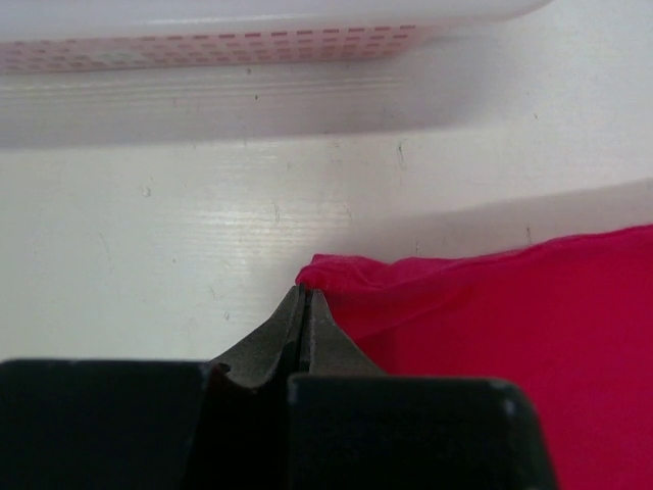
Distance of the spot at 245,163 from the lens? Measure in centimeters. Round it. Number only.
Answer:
22
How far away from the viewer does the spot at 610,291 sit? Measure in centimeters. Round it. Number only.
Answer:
22
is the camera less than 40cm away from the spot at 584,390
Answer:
Yes.
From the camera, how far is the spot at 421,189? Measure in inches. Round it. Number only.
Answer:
9
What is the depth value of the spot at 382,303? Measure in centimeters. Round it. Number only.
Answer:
20
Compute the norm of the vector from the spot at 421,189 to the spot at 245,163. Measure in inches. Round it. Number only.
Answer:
4
